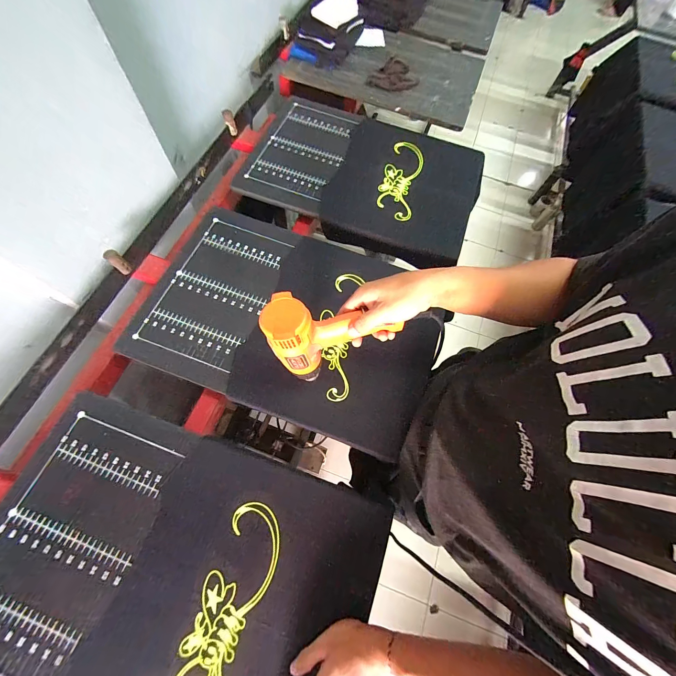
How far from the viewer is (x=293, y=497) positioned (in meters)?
0.50

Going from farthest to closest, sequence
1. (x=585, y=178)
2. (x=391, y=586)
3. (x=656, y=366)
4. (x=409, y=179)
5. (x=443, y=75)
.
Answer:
(x=585, y=178), (x=391, y=586), (x=443, y=75), (x=409, y=179), (x=656, y=366)

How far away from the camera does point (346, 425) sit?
0.54 m

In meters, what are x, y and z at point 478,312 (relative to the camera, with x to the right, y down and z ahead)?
(0.194, -0.035, 0.398)

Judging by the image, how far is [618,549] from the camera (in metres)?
0.18

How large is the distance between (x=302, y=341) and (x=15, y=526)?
1.799 feet

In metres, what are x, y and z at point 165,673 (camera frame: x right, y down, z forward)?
(-0.240, 0.467, 0.402)

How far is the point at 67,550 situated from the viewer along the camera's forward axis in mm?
443

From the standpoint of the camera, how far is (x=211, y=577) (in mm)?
443

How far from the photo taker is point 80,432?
50.3 cm

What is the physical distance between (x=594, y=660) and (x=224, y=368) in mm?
560

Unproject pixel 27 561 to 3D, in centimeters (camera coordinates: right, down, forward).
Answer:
(-46.7, 33.7, 43.5)

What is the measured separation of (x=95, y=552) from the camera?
1.457 ft

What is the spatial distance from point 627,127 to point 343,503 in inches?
72.66

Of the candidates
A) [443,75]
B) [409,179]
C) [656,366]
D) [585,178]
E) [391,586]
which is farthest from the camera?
[585,178]

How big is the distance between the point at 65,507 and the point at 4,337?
1.188ft

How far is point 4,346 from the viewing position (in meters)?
0.57

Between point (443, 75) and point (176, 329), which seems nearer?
point (176, 329)

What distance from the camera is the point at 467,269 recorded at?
14.36 inches

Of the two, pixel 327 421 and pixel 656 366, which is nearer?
pixel 656 366

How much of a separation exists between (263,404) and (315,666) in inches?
14.44

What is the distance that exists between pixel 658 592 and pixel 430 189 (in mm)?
836

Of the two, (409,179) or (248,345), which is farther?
(409,179)
